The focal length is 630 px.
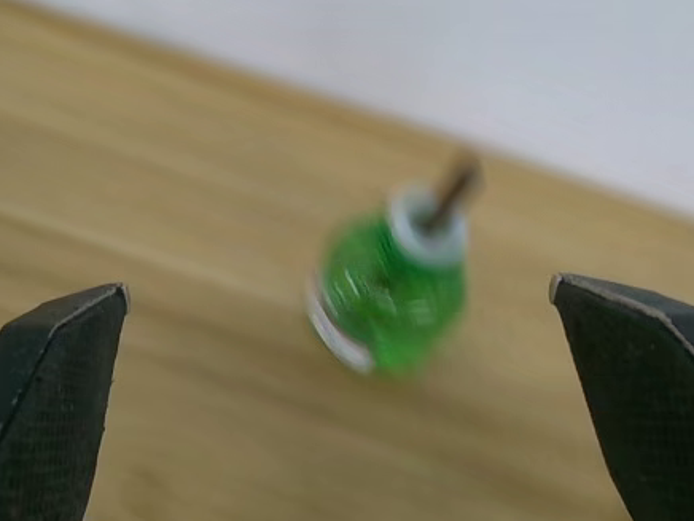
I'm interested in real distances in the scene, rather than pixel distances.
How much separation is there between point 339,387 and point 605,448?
0.110 metres

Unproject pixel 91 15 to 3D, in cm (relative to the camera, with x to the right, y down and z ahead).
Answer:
(-10.8, -10.4, 24.9)

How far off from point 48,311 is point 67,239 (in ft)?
0.446

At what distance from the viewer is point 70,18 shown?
0.257 meters

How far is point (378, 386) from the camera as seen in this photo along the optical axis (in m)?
0.198

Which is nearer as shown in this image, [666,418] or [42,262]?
[666,418]

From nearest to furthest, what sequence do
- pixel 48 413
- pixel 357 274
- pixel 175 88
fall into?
pixel 48 413
pixel 357 274
pixel 175 88

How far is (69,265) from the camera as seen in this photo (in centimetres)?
19.8

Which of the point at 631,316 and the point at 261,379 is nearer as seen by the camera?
the point at 631,316

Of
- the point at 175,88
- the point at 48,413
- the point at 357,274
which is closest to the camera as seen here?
the point at 48,413

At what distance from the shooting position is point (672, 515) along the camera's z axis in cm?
7.9

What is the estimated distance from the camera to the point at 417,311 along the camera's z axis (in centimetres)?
17.4

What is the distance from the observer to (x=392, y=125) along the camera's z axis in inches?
10.73

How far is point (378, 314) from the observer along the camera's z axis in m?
0.176

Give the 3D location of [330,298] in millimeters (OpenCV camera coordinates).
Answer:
(-5, 11, 186)

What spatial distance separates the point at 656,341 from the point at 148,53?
0.243 meters

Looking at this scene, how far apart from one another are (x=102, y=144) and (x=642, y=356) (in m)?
0.207

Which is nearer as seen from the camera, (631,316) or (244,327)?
(631,316)

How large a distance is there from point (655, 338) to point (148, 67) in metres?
0.237

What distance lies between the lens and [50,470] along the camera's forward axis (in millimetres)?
69

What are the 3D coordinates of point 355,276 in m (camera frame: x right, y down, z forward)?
(0.002, 0.005, 0.178)

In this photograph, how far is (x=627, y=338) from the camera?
0.085 meters

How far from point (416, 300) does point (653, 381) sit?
0.095m
